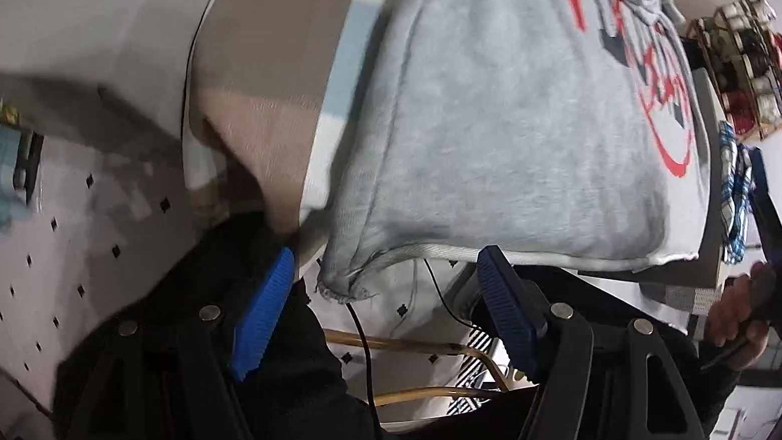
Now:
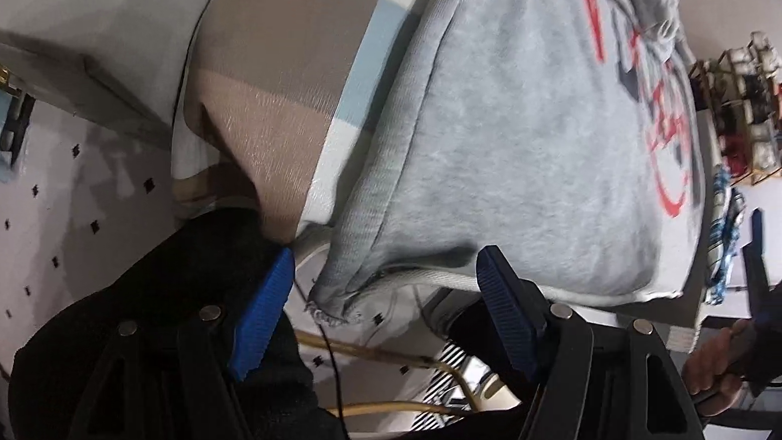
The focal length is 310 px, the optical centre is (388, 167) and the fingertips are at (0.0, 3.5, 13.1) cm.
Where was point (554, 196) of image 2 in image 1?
[543, 163]
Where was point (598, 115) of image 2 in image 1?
[583, 82]
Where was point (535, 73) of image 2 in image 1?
[510, 49]
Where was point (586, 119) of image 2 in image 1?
[570, 87]
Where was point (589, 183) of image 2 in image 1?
[580, 148]
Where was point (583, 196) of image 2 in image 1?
[576, 162]
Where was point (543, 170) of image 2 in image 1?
[529, 139]
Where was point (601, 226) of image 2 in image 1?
[599, 190]
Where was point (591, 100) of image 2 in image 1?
[573, 68]
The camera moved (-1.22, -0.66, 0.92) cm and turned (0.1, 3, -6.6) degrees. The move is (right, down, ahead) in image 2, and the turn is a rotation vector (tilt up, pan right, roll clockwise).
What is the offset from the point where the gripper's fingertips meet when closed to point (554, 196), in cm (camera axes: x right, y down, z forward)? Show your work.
Match in image 1: (543, 163)
Lens distortion: too large to triangulate
Depth by eye ~ 13.9 cm
Right of the camera ~ 8.3 cm
Down from the camera ~ 1.5 cm
From the fingertips = (right, down, depth) - fingertips = (8.3, 1.5, 13.9) - (0.0, 3.5, 13.1) = (8.3, -2.0, 0.8) cm
Between the fingers? no
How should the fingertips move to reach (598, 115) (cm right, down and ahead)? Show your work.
Match in image 1: (583, 82)
Lens distortion: too large to triangulate
Depth by eye ~ 16.5 cm
Right of the camera ~ 13.7 cm
Down from the camera ~ -3.4 cm
From the fingertips = (right, down, depth) - fingertips = (13.7, -3.4, 16.5) - (0.0, 3.5, 13.1) = (13.7, -6.9, 3.4) cm
Between the fingers? no
